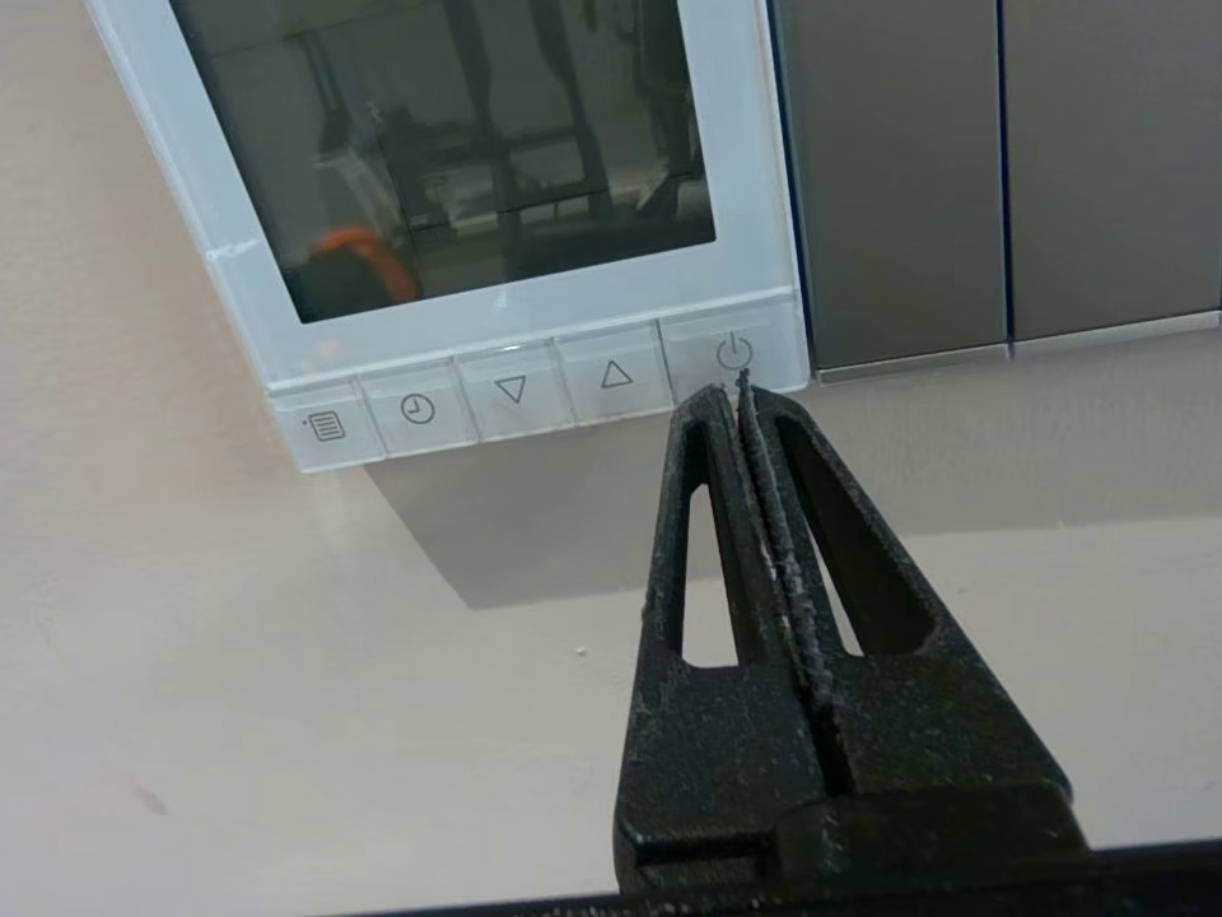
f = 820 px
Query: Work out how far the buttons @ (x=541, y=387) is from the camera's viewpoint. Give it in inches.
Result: 4.9
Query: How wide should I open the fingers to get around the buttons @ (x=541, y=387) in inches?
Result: 0.6
